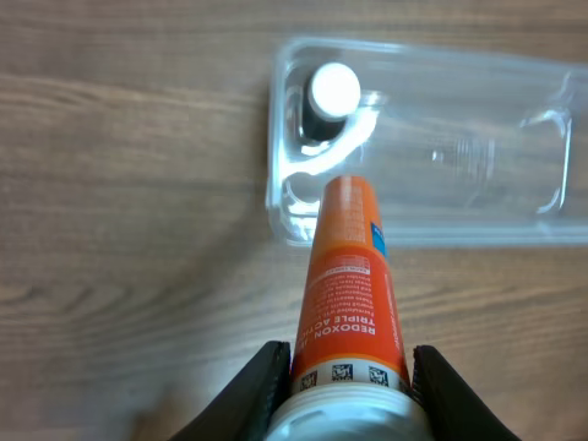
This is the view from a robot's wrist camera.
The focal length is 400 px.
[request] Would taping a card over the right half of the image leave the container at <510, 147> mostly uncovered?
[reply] no
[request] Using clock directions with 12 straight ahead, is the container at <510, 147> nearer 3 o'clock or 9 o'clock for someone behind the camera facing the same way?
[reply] 3 o'clock
